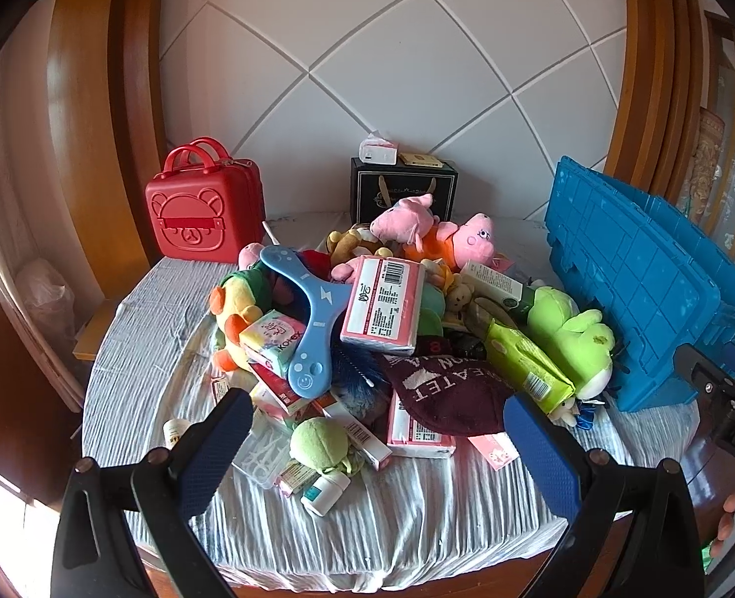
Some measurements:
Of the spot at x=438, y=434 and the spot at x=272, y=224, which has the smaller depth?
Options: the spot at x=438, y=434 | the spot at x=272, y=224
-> the spot at x=438, y=434
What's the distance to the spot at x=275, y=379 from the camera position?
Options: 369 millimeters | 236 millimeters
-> 369 millimeters
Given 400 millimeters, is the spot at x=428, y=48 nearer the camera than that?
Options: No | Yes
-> No
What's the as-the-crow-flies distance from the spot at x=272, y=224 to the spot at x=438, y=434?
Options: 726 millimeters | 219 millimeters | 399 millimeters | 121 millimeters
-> 726 millimeters
